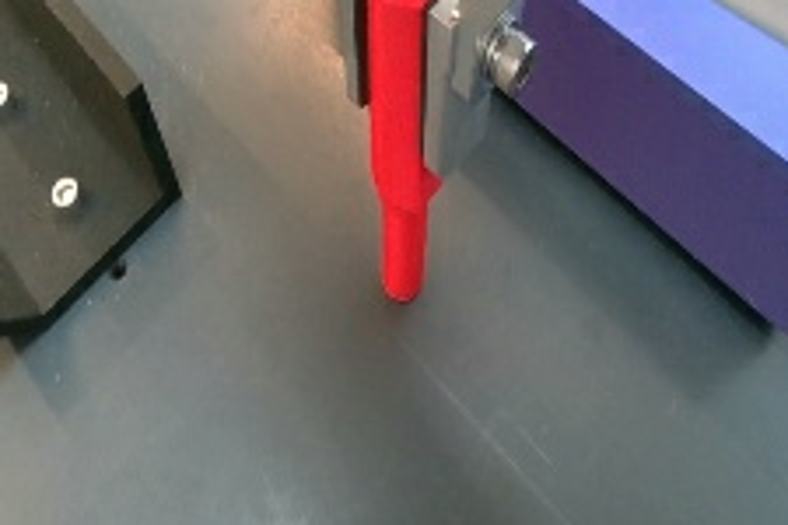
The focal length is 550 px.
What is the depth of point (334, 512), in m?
0.17
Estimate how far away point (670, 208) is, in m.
0.20
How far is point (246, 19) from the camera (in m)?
0.25
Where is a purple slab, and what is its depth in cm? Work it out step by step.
Position in the image: (744, 211)
Edges: (633, 200), (712, 107)
Size in pixels = sqrt((712 - 633)**2 + (200 - 107)**2) = 122 px
Physical size ~ 4.3 cm
Depth = focal length * physical size / size in pixels = 550 * 4.3 / 122 = 19.4 cm
